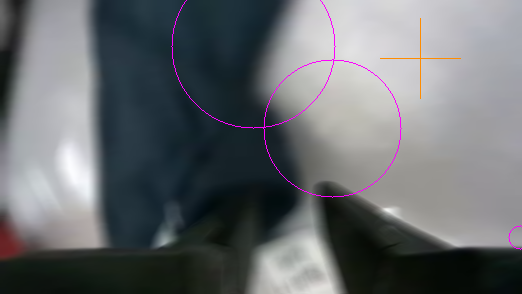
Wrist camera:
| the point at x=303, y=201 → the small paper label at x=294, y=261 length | 3.7cm |
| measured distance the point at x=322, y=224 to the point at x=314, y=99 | 7.9cm |
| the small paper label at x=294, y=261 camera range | 16.1cm |
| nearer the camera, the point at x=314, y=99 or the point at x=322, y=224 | the point at x=322, y=224 |
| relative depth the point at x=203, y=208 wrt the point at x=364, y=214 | 9.8cm |
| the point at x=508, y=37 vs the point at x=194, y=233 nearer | the point at x=194, y=233 |
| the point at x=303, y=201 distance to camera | 15.9cm |
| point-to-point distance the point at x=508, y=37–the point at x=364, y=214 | 10.0cm |
